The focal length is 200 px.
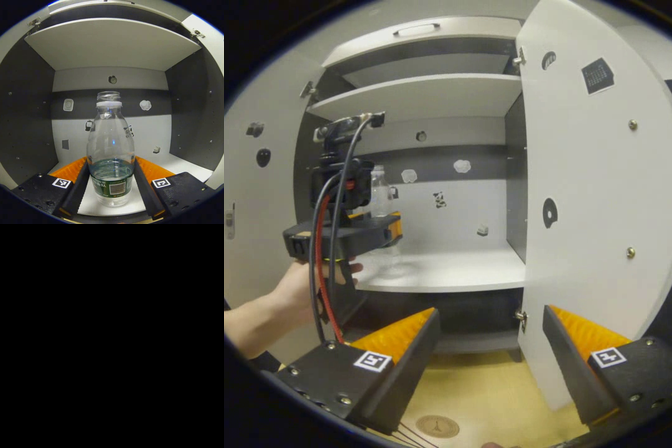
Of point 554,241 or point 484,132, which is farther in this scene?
point 484,132

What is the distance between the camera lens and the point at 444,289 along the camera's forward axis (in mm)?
351

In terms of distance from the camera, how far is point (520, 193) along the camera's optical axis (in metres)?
0.453

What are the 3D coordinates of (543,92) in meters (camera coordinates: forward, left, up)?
(0.204, -0.124, 0.223)

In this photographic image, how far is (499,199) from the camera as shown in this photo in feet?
2.032

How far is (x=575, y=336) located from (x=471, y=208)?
564mm

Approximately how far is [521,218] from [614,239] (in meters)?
0.341

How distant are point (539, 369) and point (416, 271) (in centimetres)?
35.7

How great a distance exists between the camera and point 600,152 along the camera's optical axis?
0.125m

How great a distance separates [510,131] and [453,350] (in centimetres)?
69.2

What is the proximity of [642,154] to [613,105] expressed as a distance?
5.8cm

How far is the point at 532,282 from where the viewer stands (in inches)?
12.48

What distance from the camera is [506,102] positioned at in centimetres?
43.7

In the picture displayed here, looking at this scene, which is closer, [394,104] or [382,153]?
[394,104]

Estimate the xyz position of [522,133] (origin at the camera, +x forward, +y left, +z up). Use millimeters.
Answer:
(384, -157, 236)

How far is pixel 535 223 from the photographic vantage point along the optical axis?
0.304m

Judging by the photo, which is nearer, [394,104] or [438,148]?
[394,104]

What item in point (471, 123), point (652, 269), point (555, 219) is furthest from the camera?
point (471, 123)

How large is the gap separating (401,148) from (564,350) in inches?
26.20

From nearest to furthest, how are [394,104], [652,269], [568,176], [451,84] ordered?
[652,269], [568,176], [451,84], [394,104]

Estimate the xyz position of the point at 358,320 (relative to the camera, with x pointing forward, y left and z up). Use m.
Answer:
(0.507, 0.300, -0.331)

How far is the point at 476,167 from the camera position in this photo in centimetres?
60.2

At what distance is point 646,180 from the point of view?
0.253 ft
